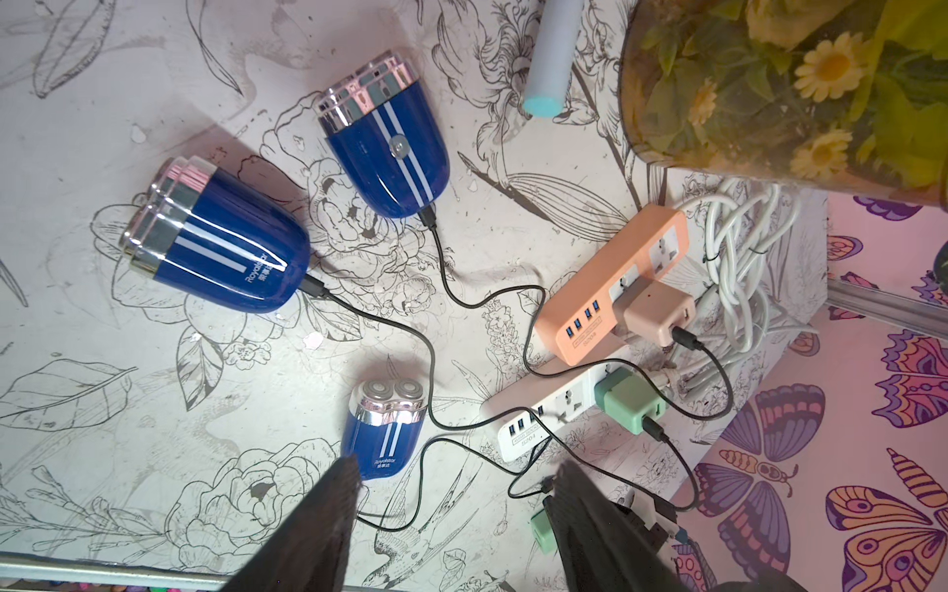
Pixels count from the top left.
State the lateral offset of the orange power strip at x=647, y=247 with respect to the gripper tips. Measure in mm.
It's 164 mm to the right.
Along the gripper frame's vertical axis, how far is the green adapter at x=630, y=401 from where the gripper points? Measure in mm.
Move the gripper 130 mm down.
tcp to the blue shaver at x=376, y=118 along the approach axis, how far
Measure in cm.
11.6 cm in the pointing direction.
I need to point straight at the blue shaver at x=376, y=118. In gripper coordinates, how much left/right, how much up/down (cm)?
It's 3.9 cm to the left and 8.5 cm up.
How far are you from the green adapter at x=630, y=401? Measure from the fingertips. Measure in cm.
That's about 25.9 cm.
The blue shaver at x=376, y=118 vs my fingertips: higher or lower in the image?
The blue shaver at x=376, y=118 is higher in the image.
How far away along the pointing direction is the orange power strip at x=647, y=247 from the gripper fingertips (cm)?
21.1 cm from the fingertips.
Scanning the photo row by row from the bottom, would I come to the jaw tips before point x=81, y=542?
No.
